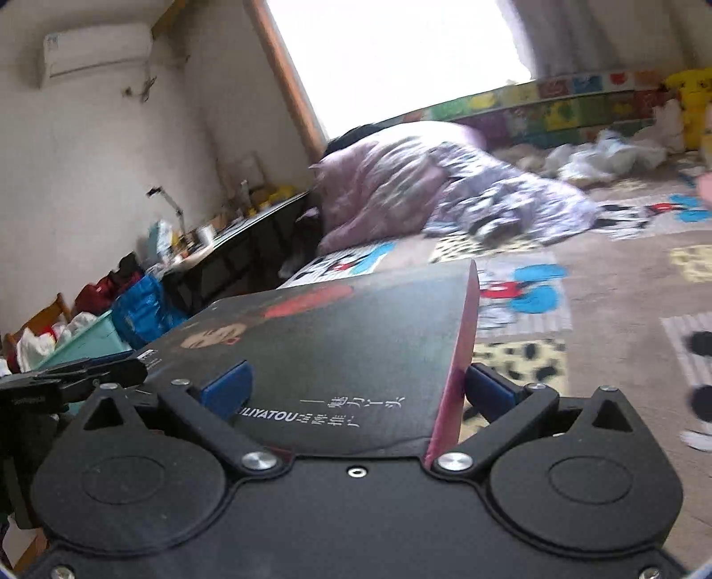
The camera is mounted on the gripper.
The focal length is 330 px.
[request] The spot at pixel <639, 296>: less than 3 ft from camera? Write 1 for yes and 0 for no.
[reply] 1
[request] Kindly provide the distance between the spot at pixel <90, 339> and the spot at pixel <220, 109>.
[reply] 5.5 ft
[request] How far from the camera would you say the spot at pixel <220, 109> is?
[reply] 6.1 ft
